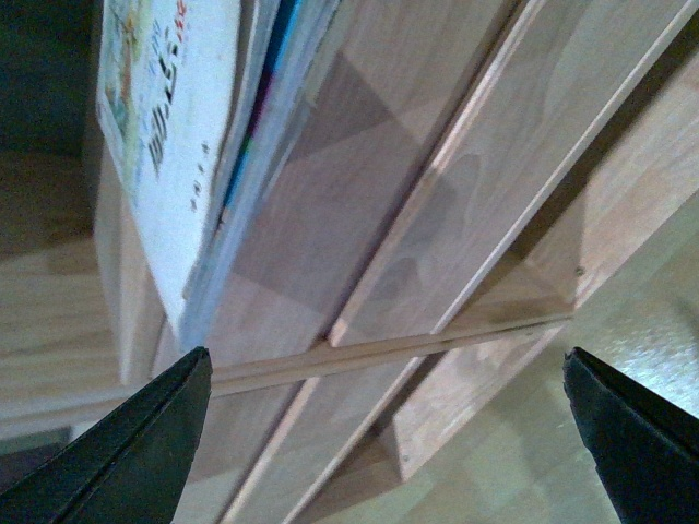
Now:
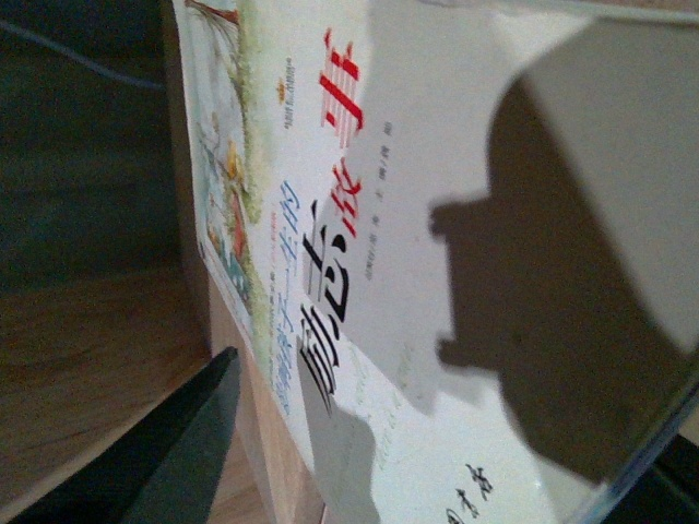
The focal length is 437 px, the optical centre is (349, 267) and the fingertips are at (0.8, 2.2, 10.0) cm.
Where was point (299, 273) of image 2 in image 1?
[155, 84]
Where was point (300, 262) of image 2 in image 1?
[157, 75]
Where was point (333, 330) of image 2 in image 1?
[166, 113]
